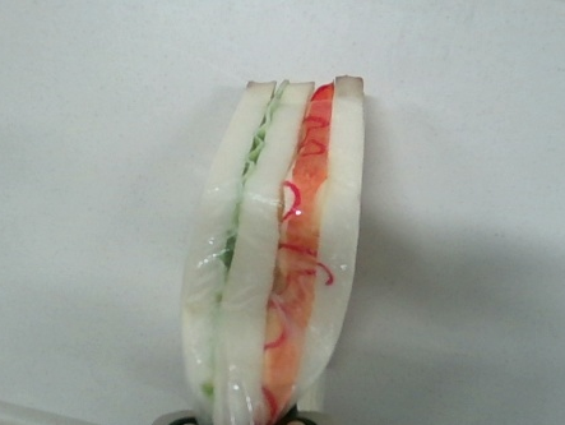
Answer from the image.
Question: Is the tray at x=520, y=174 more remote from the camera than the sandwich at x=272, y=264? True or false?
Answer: true

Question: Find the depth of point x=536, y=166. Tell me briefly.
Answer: The depth is 204 mm.

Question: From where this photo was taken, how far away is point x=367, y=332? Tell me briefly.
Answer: Close to 226 mm.

